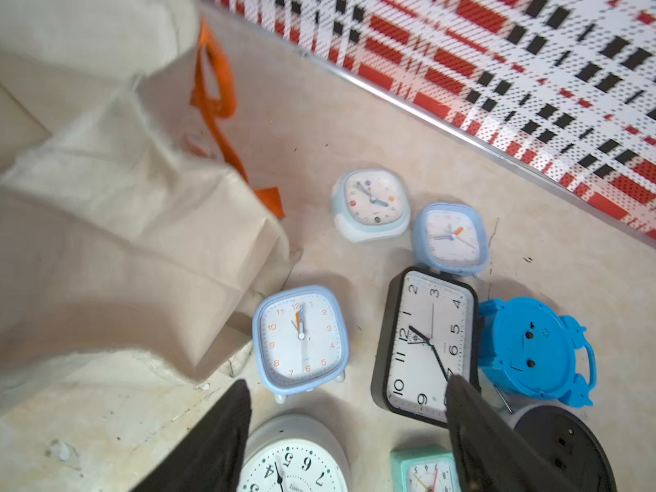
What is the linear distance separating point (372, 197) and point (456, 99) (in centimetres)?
27.4

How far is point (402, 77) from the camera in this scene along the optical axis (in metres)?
0.49

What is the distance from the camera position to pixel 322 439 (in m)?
0.25

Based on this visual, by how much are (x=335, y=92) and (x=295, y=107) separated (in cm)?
7.6

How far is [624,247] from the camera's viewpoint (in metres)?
0.43

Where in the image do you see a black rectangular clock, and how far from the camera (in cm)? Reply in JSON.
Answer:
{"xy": [427, 345], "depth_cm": 30.3}

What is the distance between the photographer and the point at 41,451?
25.9 centimetres

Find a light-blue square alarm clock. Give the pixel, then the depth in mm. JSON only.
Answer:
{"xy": [301, 339], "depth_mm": 284}

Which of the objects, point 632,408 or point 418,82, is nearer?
point 632,408

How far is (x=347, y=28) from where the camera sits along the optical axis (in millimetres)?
463

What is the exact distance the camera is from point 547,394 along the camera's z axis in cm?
29.1

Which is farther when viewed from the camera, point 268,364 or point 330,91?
point 330,91

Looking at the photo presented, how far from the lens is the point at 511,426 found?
26.6cm

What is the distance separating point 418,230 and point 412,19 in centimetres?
30.7

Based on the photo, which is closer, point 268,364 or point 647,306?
point 268,364

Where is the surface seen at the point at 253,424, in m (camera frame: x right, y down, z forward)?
(-0.073, 0.166, 0.284)

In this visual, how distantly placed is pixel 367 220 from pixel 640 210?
0.51 m

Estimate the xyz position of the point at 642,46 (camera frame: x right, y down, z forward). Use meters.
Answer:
(0.390, -0.231, 0.313)

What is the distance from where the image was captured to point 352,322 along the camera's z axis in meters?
0.33
